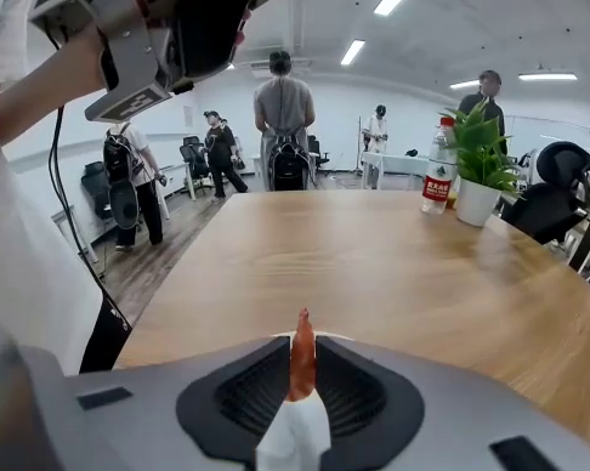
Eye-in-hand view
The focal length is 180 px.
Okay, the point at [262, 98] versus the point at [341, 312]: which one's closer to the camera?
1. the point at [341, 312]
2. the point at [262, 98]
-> 1
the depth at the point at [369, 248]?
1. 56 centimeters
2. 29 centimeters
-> 2
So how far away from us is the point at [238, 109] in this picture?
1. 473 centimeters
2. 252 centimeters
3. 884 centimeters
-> 1
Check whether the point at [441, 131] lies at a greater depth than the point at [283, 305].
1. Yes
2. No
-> 1
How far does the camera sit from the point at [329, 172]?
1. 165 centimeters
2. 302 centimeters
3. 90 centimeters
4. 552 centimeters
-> 4
